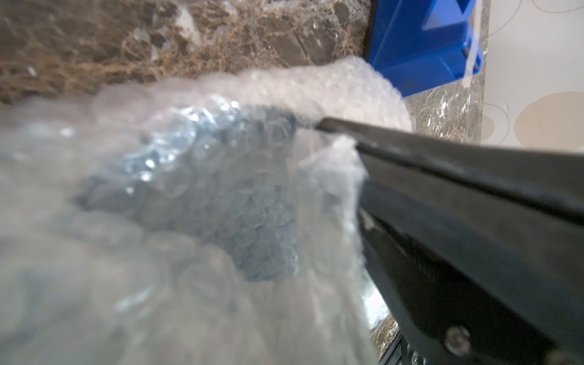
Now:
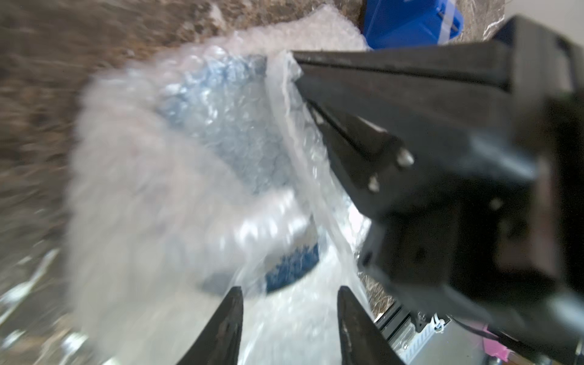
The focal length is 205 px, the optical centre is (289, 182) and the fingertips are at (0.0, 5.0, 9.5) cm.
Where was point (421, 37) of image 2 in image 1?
[438, 72]
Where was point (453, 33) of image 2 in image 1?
[472, 71]
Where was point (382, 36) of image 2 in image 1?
[393, 65]
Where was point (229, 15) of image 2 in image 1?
[205, 24]
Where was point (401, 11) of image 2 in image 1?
[418, 40]
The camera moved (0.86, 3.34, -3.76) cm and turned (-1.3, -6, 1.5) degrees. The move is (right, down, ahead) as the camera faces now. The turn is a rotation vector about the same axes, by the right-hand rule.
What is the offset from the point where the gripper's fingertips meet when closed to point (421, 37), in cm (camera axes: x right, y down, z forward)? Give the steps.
Same point in image 1: (438, 72)
Lens distortion: small
Corrected for the turn = (438, 72) rotated by (1.3, 6, -1.5) degrees = (473, 51)
Shift in x = 473 - 421 = 52 px
Pixels from centre = 473 - 289 = 184 px
Depth = (focal length * move right - pixels from centre * move ahead) / shift = (205 * 0.86 - 184 * (-3.76)) / 52 = (176.3 - (-691.84)) / 52 = 868.14 / 52 = 16.7 cm
Right of the camera ~ 10.8 cm
Down from the camera ~ -11.1 cm
Offset = (right, down, depth) - fingertips = (10.8, -11.1, 16.7) - (0.0, 5.0, 9.5) = (10.8, -16.1, 7.2) cm
Between the fingers? no
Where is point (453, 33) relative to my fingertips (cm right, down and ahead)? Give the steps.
Same point in image 1: (472, 71)
Lens distortion: small
Corrected for the turn = (472, 71) rotated by (1.3, 6, -1.5) degrees = (514, 47)
Shift in x = 514 - 453 = 61 px
Pixels from centre = 514 - 289 = 225 px
Depth = (focal length * move right - pixels from centre * move ahead) / shift = (205 * 0.86 - 225 * (-3.76)) / 61 = (176.3 - (-846)) / 61 = 1022.3 / 61 = 16.8 cm
Right of the camera ~ 13.5 cm
Down from the camera ~ -11.5 cm
Offset = (right, down, depth) - fingertips = (13.5, -11.5, 16.8) - (0.0, 5.0, 9.5) = (13.5, -16.5, 7.3) cm
Between the fingers? no
